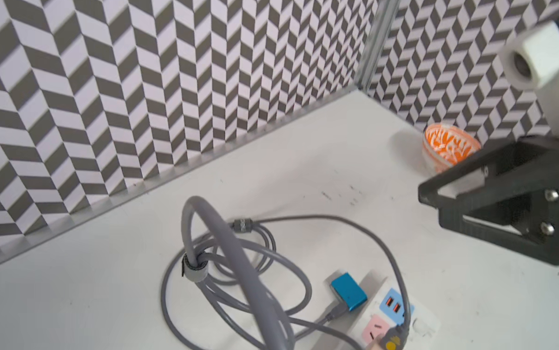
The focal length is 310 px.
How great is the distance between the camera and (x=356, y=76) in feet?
2.52

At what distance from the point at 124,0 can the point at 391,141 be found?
0.51 metres

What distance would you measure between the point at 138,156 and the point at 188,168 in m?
0.08

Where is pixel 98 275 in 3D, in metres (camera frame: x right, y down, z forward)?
(-0.212, 0.112, 0.365)

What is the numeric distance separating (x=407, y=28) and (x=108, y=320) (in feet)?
2.36

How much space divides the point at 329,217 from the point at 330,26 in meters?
0.34

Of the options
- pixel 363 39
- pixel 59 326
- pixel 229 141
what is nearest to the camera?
pixel 59 326

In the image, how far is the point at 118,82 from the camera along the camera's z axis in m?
0.37

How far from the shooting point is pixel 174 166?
0.50 m

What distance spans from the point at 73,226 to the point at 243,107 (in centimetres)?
30.2

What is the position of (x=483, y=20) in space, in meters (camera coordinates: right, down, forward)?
(0.371, -0.260, 0.578)

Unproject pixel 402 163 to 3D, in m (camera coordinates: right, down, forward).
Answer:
(0.241, -0.019, 0.606)

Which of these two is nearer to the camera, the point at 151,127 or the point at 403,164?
the point at 151,127

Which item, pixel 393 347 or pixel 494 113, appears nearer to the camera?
pixel 393 347

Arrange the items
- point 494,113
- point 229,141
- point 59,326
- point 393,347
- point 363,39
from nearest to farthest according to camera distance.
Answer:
1. point 393,347
2. point 59,326
3. point 229,141
4. point 494,113
5. point 363,39

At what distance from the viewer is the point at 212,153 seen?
1.773 ft

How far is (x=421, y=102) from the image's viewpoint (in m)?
0.71

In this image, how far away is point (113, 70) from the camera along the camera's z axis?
1.172 feet

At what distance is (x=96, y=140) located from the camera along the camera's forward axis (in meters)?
0.39

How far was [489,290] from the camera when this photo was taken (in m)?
0.43

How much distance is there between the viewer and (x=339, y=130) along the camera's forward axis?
0.64m

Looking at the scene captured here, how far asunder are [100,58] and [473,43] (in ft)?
2.06

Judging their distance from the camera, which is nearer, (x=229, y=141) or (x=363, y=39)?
(x=229, y=141)
